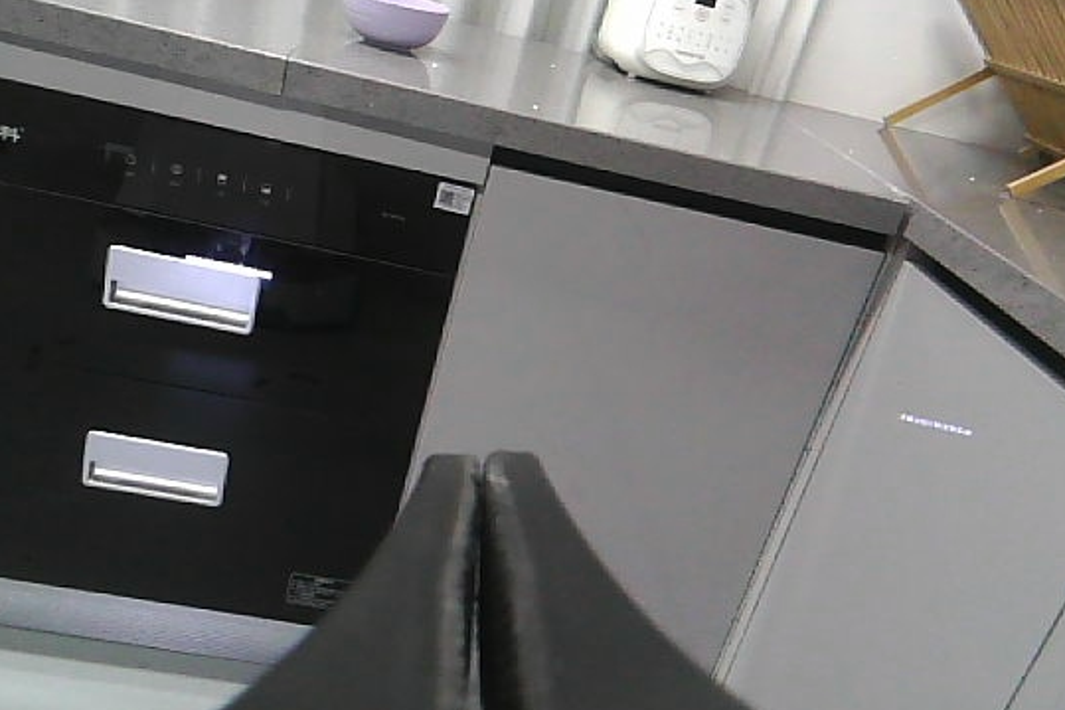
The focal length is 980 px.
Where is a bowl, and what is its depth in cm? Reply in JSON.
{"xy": [392, 16], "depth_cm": 115.7}
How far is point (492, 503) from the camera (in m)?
0.102
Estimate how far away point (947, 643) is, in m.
0.908
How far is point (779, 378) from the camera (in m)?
1.190
